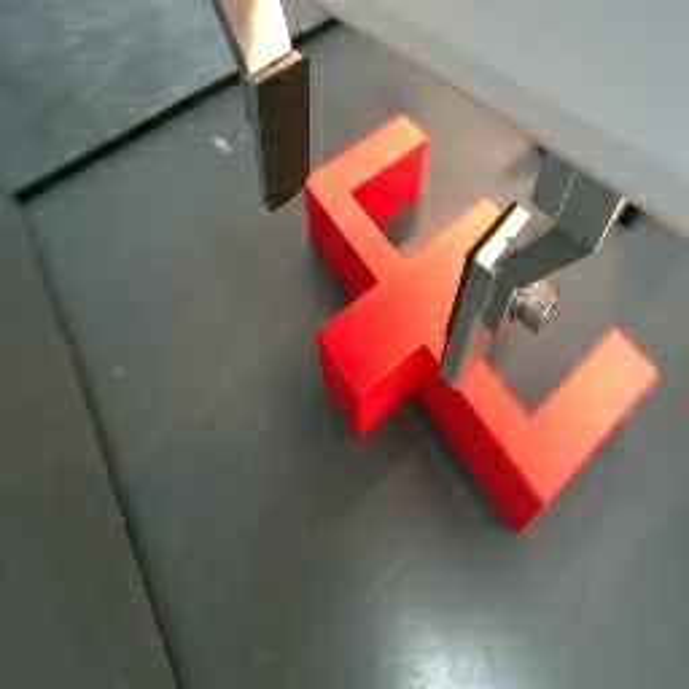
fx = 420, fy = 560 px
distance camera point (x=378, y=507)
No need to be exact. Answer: Approximately 0.18 m.
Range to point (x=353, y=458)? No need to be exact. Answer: Point (x=353, y=458) sits about 0.19 m away.
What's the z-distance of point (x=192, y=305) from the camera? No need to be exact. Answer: Around 0.22 m.
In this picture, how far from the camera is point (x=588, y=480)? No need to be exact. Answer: I'd say 0.18 m.
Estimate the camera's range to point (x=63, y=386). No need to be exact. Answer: Around 0.19 m.
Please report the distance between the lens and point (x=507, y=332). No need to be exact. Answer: It's 0.21 m away.
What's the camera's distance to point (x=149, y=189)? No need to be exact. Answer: I'd estimate 0.26 m.
